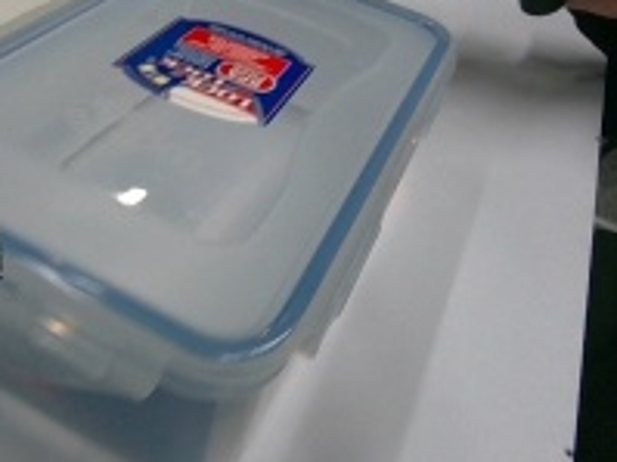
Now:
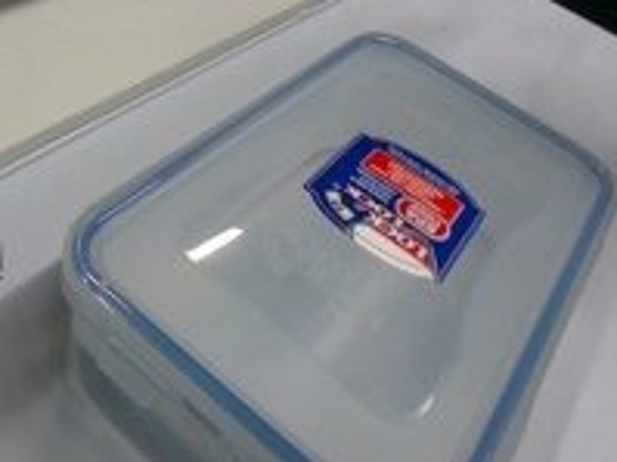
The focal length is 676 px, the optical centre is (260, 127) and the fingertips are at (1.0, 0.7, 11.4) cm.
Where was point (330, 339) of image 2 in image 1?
[144, 185]
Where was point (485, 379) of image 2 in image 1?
[321, 201]
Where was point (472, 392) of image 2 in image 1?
[310, 207]
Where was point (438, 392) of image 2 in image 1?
[270, 213]
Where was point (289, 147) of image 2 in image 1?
[102, 37]
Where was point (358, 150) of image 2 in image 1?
[175, 30]
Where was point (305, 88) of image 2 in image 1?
out of view
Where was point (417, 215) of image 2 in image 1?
[239, 74]
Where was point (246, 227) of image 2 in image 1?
[50, 102]
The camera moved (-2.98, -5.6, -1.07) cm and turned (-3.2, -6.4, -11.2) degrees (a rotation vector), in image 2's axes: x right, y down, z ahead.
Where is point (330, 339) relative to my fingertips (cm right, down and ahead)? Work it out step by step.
Match in image 1: (144, 185)
Lens distortion: small
Without the rotation = (144, 185) rotated by (3.2, 6.4, 11.2) degrees = (215, 131)
Shift in y = 131 - 339 = -208 px
Pixels from centre = 131 - 127 = 4 px
Depth = (focal length * move down - pixels from centre * move ahead) / shift = (676 * (-5.6) - 4 * (-1.07)) / (-208) = (-3785.6 - (-4.28)) / (-208) = -3781.32 / (-208) = 18.2 cm
Right of the camera = (x - centre x) * depth / focal length = (330 - 260) * 18.2 / 676 = 1.9 cm
Down from the camera = (y - centre y) * depth / focal length = (339 - 127) * 18.2 / 676 = 5.7 cm
Offset = (right, down, depth) - fingertips = (1.9, 5.7, 18.2) - (1.0, 0.7, 11.4) = (0.9, 5.0, 6.8) cm
Between the fingers? no
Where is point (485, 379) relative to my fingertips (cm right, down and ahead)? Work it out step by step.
Match in image 1: (321, 201)
Lens distortion: small
Without the rotation = (321, 201) rotated by (3.2, 6.4, 11.2) degrees = (385, 182)
Shift in y = 182 - 379 = -197 px
Pixels from centre = 182 - 127 = 55 px
Depth = (focal length * move down - pixels from centre * move ahead) / shift = (676 * (-5.6) - 55 * (-1.07)) / (-197) = (-3785.6 - (-58.85)) / (-197) = -3726.75 / (-197) = 18.9 cm
Right of the camera = (x - centre x) * depth / focal length = (485 - 260) * 18.9 / 676 = 6.3 cm
Down from the camera = (y - centre y) * depth / focal length = (379 - 127) * 18.9 / 676 = 7.0 cm
Offset = (right, down, depth) - fingertips = (6.3, 7.0, 18.9) - (1.0, 0.7, 11.4) = (5.3, 6.3, 7.5) cm
Between the fingers? no
